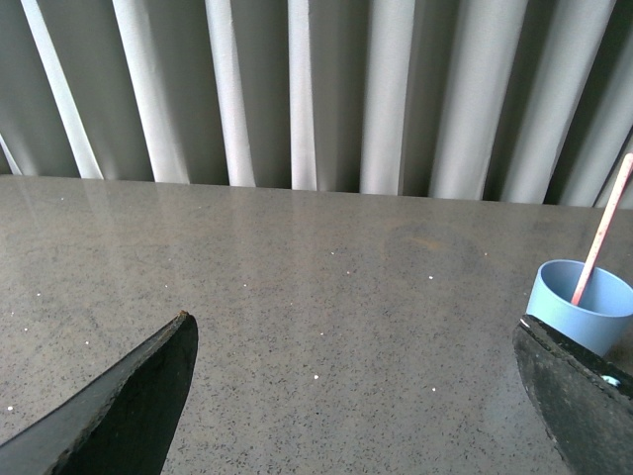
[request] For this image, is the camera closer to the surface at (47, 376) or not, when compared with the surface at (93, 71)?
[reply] Yes.
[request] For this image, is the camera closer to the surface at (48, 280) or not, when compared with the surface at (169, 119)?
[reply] Yes.
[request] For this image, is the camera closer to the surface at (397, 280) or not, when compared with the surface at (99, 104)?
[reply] Yes.
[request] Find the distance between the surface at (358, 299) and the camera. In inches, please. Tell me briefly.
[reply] Maybe 19.1 inches.
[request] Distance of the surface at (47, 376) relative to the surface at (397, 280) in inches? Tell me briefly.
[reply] Roughly 15.8 inches.
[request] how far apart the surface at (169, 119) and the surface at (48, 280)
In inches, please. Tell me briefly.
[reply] roughly 13.0 inches
